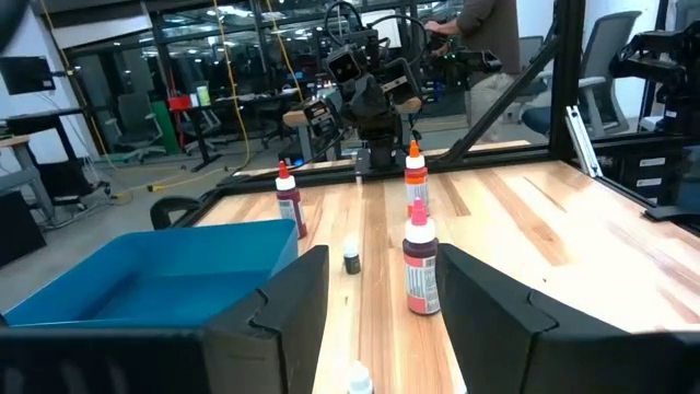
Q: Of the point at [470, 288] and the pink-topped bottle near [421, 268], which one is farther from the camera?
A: pink-topped bottle near [421, 268]
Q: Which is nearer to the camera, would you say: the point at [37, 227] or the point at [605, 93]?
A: point at [605, 93]
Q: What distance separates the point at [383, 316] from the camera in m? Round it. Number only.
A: 0.4
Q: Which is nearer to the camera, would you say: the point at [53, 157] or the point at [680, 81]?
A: point at [680, 81]
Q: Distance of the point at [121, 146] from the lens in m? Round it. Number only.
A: 4.6
